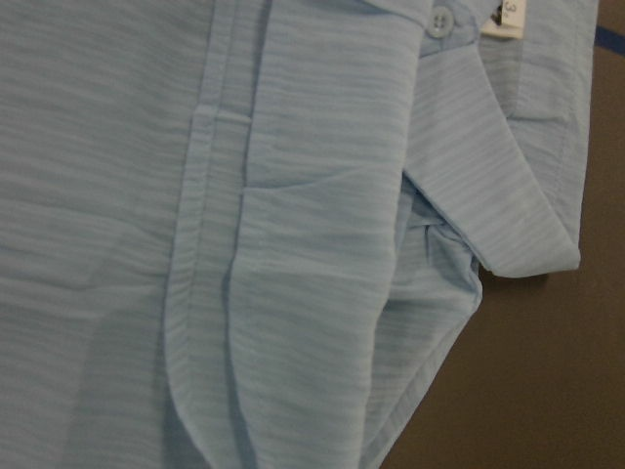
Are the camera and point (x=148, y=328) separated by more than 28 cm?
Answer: No.
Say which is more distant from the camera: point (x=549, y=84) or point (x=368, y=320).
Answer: point (x=549, y=84)
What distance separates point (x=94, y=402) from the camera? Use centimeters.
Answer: 15.1
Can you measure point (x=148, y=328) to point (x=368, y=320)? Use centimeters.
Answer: 7.8
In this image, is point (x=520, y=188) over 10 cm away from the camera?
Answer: Yes.
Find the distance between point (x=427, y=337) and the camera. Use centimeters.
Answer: 18.0
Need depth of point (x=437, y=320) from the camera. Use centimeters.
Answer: 18.2
